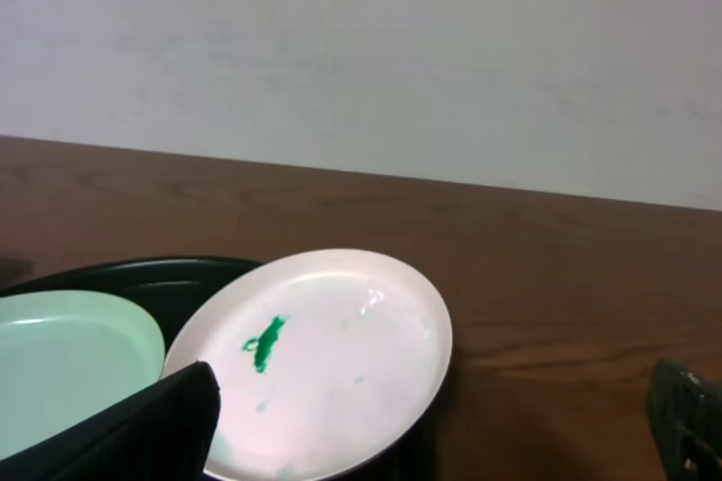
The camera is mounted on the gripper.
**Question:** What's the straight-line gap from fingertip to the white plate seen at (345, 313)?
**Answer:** about 232 mm

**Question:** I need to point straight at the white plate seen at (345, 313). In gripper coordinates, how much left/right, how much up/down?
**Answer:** left 59 mm; down 111 mm

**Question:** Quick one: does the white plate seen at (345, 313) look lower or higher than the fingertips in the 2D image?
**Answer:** higher

